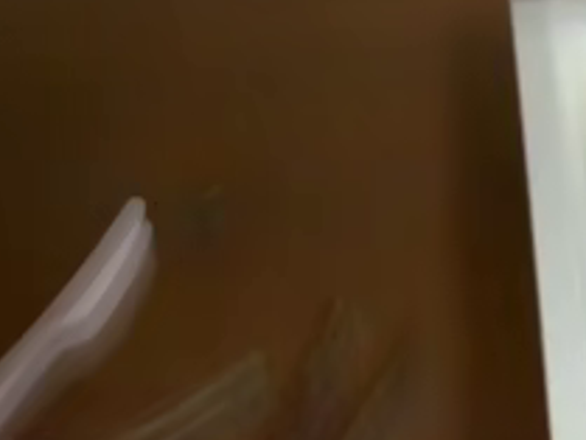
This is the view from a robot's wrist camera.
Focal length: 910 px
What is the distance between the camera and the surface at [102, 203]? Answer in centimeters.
54.4 centimetres
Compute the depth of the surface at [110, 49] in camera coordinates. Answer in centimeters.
63.1 centimetres
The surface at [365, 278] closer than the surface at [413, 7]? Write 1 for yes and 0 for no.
1
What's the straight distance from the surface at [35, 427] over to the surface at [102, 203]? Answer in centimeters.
14.1 centimetres
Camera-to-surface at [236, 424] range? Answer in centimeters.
43.0 centimetres
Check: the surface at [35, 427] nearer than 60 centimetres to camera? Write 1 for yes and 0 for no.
1
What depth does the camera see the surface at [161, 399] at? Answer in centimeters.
45.0 centimetres
